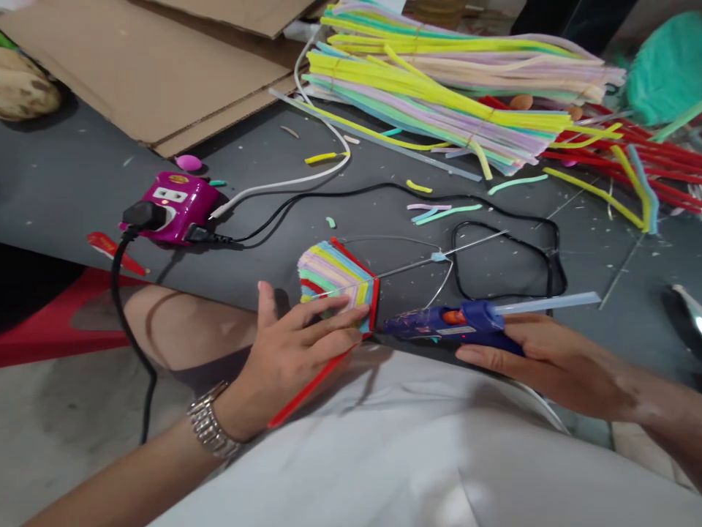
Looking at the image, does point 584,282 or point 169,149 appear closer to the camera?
point 584,282

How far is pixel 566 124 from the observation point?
8.75 inches

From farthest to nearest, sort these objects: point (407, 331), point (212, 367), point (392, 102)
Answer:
point (212, 367), point (392, 102), point (407, 331)

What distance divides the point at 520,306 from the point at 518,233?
16.9cm

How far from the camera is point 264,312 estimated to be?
23.4cm

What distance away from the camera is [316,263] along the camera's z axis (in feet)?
0.863

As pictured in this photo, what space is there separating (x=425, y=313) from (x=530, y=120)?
27.8 centimetres

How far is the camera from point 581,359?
0.142 m

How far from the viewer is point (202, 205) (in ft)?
0.914

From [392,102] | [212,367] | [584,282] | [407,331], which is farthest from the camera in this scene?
[212,367]

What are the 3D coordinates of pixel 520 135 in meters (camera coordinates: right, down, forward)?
(0.179, -0.178, 0.238)

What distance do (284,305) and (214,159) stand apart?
25.7 cm

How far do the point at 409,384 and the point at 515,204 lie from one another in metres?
0.285

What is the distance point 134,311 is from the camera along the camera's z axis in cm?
29.0

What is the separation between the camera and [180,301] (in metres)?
0.293

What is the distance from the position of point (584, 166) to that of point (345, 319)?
37.4 cm

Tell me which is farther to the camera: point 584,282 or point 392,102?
point 392,102

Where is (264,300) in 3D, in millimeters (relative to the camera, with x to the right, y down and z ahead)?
(-84, 49, 240)

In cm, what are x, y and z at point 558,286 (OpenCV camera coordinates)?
(22.8, 3.3, 24.7)

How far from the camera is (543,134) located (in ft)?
0.760

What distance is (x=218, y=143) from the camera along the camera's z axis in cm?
31.5

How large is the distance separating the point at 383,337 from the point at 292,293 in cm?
11.7
